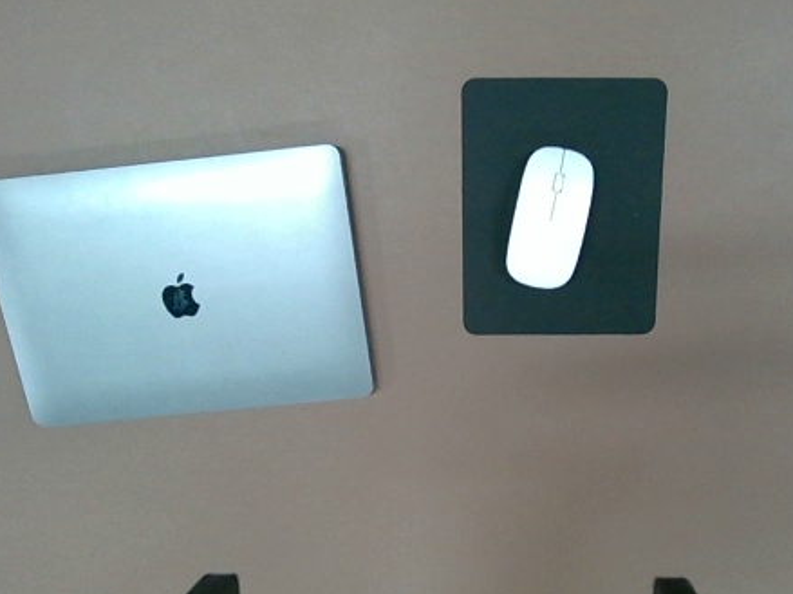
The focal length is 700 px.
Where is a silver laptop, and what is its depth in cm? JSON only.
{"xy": [181, 286], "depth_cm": 58.3}
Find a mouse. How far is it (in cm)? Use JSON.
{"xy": [553, 201], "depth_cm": 55.2}
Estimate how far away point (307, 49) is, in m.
0.547
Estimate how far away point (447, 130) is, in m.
0.563
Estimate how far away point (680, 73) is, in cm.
55.4
